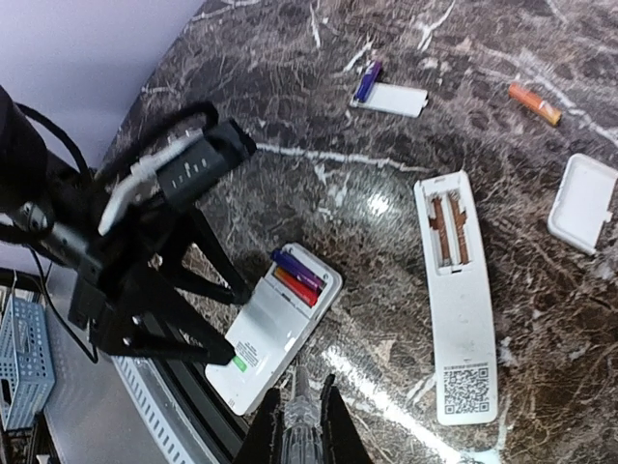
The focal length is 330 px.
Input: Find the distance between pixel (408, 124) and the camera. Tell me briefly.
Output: Estimated at 9.1 inches.
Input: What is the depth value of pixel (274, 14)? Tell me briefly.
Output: Roughly 14.3 inches from the viewpoint.
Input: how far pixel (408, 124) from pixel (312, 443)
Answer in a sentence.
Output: My estimate is 8.9 inches.
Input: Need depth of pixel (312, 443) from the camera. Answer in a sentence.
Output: The depth is 2.5 inches.
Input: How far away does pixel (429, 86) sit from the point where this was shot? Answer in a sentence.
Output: It's roughly 9.0 inches from the lens.
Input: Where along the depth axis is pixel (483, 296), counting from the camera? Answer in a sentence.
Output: I'd estimate 6.3 inches.
